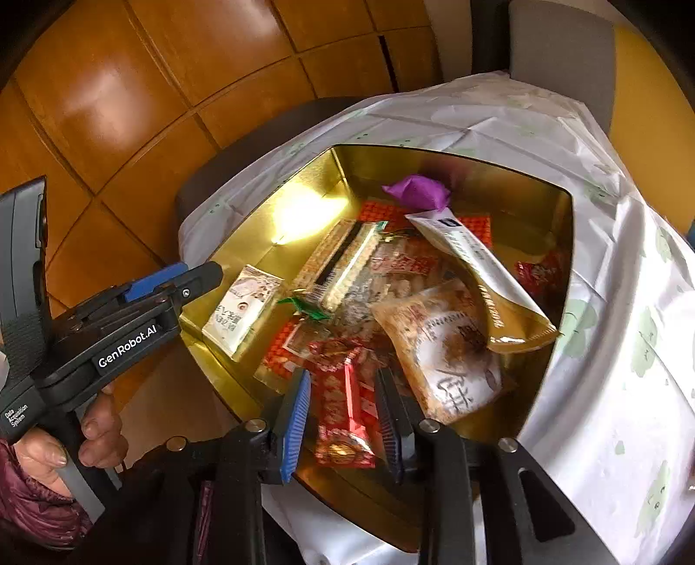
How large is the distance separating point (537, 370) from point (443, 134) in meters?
0.352

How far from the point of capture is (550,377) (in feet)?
0.449

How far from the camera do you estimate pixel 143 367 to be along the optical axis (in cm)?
91.8

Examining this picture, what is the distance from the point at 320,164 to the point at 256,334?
8.14 inches

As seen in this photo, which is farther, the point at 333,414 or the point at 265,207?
the point at 265,207

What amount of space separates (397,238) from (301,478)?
0.647ft

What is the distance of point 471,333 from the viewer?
0.452 feet

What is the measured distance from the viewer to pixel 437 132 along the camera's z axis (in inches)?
12.67

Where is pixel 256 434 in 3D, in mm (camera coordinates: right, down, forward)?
(-26, 40, 72)

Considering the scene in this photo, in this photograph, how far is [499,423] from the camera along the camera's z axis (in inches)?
4.74

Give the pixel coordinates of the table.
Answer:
(616, 391)

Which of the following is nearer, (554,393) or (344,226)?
(554,393)

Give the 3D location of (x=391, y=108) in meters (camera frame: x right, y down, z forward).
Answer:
(0.099, -0.391, 0.423)

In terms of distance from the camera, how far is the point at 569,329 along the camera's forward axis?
145 millimetres

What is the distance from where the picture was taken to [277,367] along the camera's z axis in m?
0.197

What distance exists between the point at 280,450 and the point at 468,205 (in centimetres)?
25.7

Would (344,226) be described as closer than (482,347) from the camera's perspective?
No

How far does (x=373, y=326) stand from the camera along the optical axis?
17.3cm
